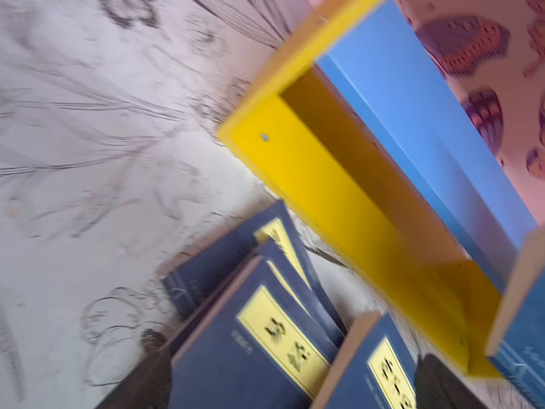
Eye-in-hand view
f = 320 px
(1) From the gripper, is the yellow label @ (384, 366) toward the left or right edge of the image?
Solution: Right
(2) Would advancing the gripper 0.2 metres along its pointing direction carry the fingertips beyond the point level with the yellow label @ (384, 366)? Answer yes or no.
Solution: Yes
